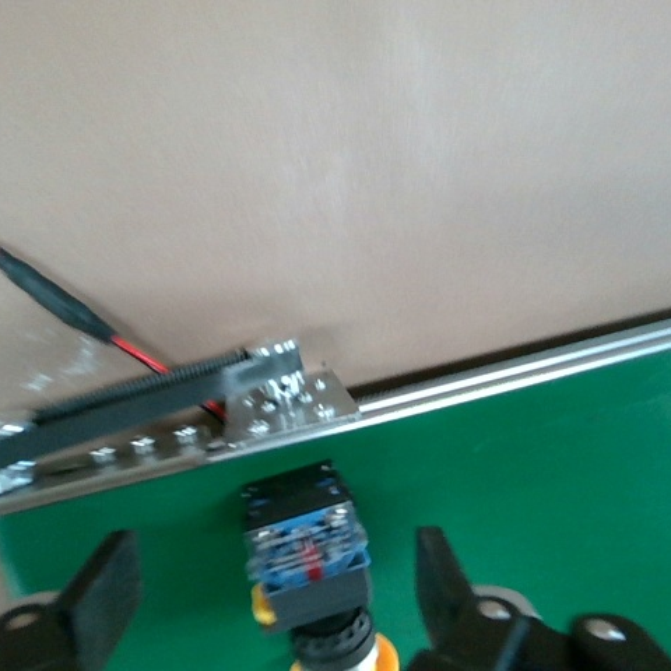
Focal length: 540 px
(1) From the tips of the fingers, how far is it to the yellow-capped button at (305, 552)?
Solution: 0.3 in
